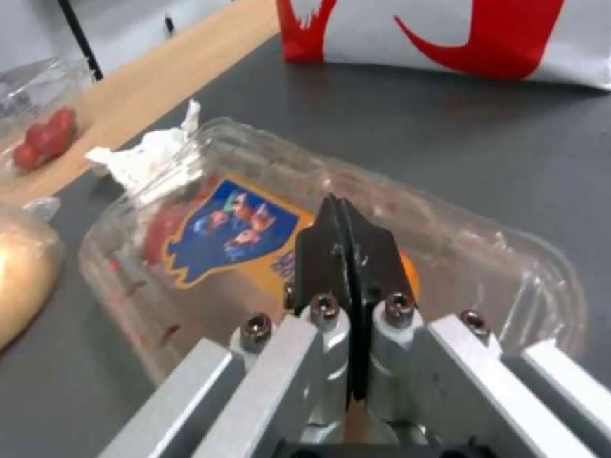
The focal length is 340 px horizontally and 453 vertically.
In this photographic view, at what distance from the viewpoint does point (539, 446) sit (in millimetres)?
58

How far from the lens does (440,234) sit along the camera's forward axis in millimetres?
173

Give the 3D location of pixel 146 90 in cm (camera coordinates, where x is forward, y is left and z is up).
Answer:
(44.2, 20.7, 13.6)

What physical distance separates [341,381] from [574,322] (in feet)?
0.341

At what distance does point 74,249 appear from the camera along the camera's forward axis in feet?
0.810

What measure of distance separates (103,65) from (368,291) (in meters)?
2.954

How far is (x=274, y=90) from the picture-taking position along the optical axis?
0.337 meters

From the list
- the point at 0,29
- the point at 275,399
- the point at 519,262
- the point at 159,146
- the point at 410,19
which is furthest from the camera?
the point at 0,29

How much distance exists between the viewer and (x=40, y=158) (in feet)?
1.200

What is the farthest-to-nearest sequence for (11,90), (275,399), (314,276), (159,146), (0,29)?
(0,29), (11,90), (159,146), (314,276), (275,399)

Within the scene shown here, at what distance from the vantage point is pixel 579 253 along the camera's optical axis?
15.0 centimetres

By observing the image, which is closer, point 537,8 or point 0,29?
point 537,8

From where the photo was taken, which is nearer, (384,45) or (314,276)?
(314,276)

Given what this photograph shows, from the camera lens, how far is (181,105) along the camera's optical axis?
37.3cm

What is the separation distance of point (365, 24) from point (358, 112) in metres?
0.051

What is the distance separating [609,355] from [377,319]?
98mm

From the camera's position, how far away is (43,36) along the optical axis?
2208mm

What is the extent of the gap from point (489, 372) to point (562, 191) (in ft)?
0.475

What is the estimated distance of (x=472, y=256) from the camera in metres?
0.163

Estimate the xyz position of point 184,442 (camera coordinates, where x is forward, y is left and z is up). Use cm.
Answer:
(6.7, 2.4, -3.1)

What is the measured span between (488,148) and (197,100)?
290 mm

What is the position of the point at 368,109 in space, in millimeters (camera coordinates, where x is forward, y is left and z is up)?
(270, -50, 71)
